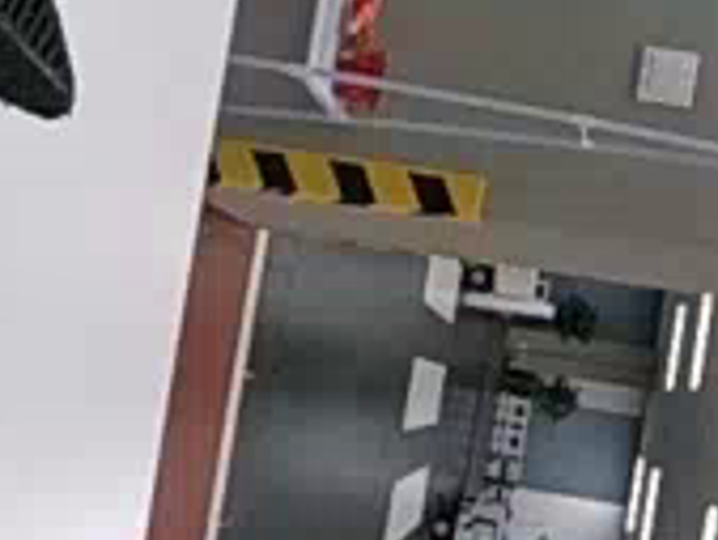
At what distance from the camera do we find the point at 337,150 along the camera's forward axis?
2.14 m

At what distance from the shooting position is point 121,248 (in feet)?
1.51

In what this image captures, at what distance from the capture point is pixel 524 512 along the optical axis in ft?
45.03

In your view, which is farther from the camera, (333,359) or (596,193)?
(333,359)

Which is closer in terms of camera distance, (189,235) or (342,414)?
(189,235)

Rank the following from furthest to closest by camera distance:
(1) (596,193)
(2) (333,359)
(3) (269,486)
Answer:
(2) (333,359) → (3) (269,486) → (1) (596,193)

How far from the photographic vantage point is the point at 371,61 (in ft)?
6.56

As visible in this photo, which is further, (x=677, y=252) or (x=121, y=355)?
(x=677, y=252)

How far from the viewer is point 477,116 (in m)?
2.06

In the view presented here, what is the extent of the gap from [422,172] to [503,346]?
35.973 feet

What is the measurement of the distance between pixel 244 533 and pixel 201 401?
0.83 metres

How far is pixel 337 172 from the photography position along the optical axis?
215.5 centimetres

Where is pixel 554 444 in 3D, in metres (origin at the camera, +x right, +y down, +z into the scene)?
(3.035, 2.697, 13.882)

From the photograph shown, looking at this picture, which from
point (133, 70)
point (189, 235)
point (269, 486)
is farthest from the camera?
point (269, 486)

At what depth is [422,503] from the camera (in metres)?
7.90

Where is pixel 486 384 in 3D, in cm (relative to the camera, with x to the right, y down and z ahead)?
(166.9, 149.4, 1178.8)

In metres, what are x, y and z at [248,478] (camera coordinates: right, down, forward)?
(-0.409, 0.787, 3.459)

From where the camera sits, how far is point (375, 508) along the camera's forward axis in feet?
19.49

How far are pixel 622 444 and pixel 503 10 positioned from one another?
41.132 ft

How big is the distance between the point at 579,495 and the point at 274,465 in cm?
1087.5

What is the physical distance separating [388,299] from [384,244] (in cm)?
276.3

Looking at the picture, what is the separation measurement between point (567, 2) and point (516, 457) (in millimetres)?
12254

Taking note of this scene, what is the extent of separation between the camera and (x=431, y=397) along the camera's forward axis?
764.2 centimetres
